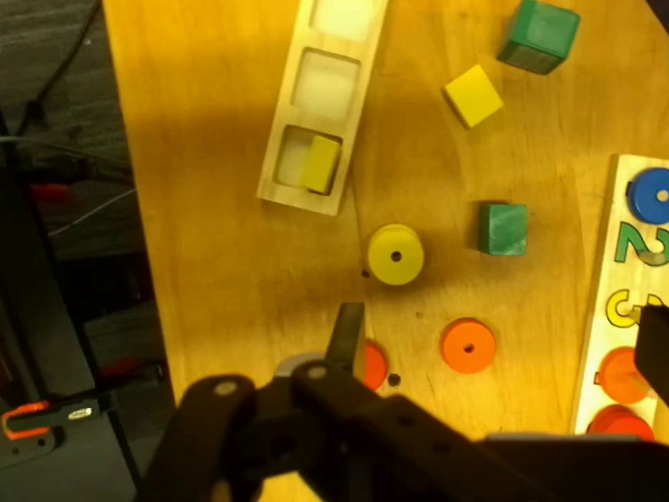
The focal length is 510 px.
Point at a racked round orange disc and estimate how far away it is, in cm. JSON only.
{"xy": [614, 376], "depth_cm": 34.6}
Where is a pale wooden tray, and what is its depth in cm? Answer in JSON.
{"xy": [300, 197], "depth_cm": 33.4}
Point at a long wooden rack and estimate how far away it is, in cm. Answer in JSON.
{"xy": [629, 277], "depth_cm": 34.7}
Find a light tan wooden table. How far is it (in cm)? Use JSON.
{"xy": [225, 279], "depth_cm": 34.7}
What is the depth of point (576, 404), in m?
0.358
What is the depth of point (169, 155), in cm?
33.9
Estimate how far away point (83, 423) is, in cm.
45.1
